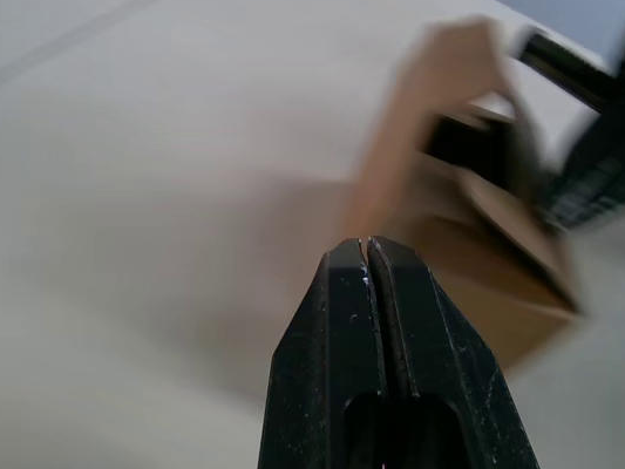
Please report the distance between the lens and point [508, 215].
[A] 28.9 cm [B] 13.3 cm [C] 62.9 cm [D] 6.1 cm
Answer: [B] 13.3 cm
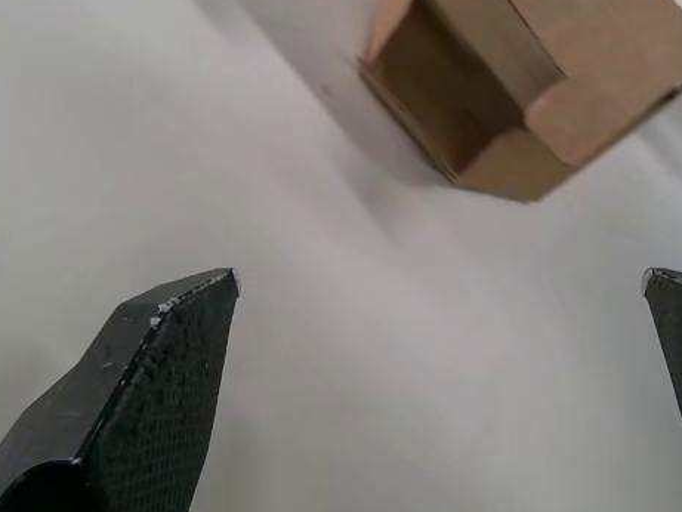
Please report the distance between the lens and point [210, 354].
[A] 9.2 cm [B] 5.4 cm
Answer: [A] 9.2 cm
